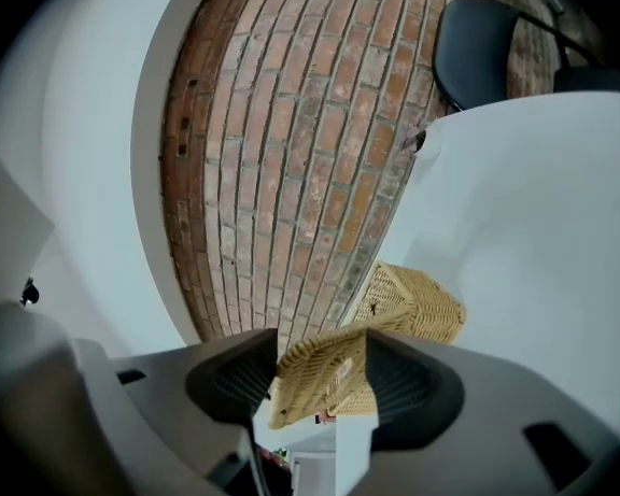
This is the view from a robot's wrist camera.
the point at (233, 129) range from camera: 0.335 meters
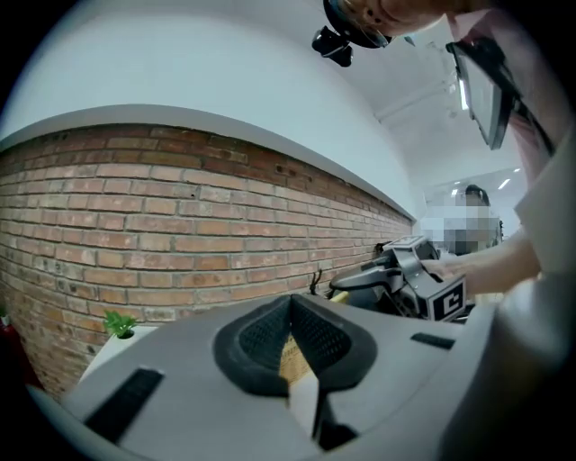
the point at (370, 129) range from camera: 1.055 meters
